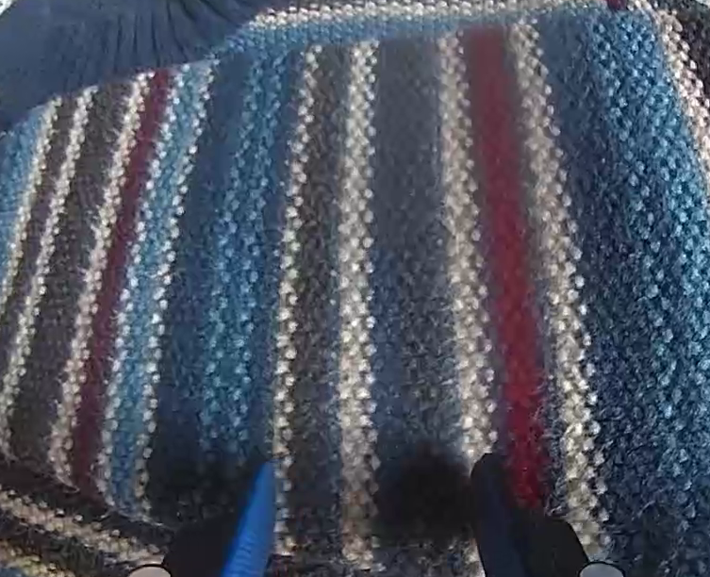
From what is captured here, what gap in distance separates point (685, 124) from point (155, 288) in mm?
146

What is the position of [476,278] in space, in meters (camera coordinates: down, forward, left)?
(-0.002, 0.130, -0.028)

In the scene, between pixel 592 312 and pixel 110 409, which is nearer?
pixel 592 312

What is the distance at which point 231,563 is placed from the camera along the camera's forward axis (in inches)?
3.25

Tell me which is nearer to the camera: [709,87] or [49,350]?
[709,87]

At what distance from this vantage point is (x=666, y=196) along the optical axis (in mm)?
118

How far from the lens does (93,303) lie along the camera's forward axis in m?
0.160

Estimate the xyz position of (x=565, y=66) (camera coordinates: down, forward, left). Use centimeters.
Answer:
(-5.9, 13.7, -5.4)

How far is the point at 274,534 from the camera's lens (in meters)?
0.124

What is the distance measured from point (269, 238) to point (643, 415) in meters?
0.100

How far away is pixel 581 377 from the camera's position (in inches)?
4.59

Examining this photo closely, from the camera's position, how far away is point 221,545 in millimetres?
86

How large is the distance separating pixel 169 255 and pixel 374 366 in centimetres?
6.7

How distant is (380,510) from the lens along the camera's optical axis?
0.398 feet

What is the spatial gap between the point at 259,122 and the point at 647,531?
0.477 ft

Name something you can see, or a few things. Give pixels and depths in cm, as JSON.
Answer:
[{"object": "sweater", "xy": [466, 243], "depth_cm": 13.3}]

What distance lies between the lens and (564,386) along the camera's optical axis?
0.117 m

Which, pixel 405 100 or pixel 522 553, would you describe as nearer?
pixel 522 553
